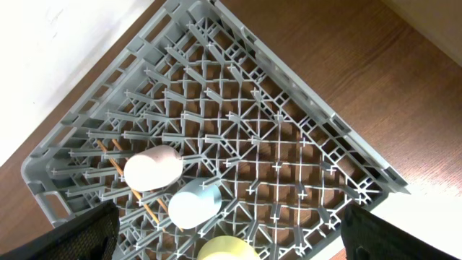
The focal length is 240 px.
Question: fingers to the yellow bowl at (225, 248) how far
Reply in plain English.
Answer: Roughly 31.0 centimetres.

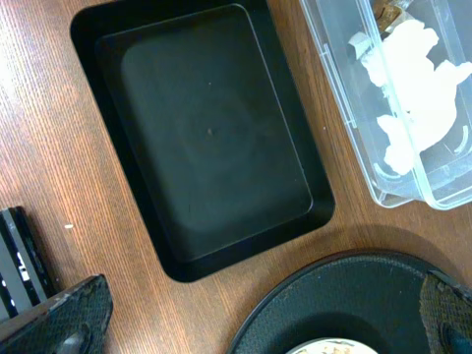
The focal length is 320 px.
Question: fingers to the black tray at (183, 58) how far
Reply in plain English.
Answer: Roughly 30.5 centimetres.

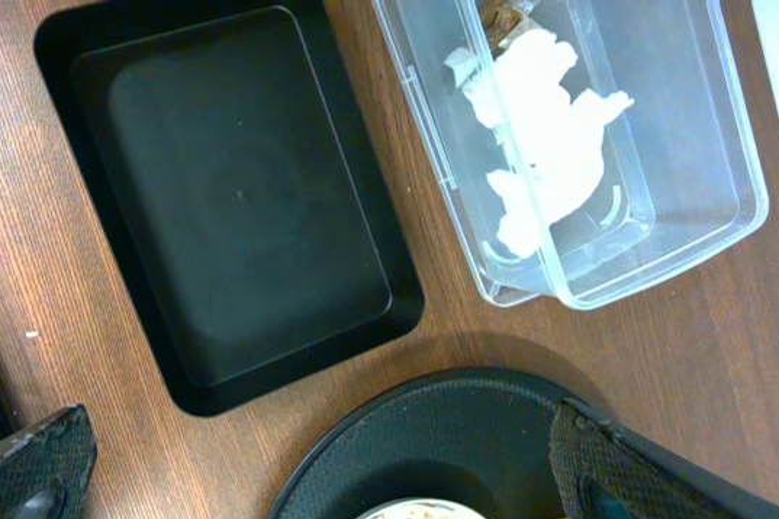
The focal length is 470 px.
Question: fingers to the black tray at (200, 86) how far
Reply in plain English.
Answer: Roughly 30.5 centimetres.

